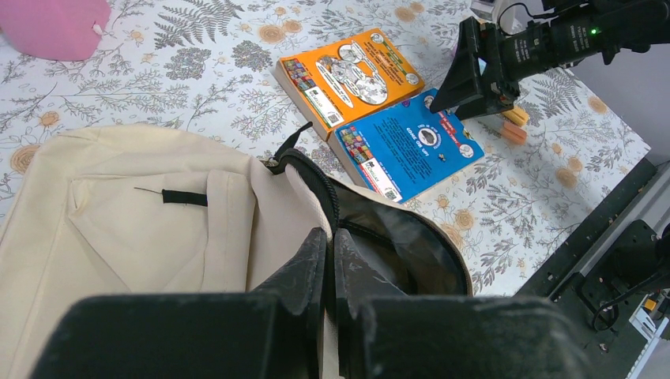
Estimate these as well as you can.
1. Estimate depth: the spot at pixel <189, 57>. Answer in m.
0.482 m
2. Tell me the distance from the viewpoint to the spot at pixel <87, 169>. Answer in m.
0.317 m
3. How far off is the spot at pixel <99, 290> from whoever took this picture? Answer in m.
0.300 m
